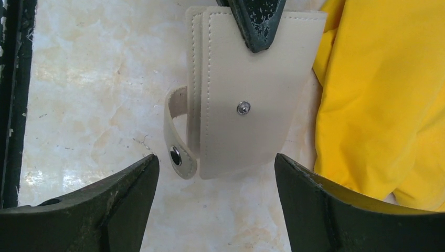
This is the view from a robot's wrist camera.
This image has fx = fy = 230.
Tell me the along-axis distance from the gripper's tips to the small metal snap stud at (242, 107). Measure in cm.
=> 1.3 cm.
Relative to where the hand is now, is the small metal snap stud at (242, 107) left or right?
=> Right.
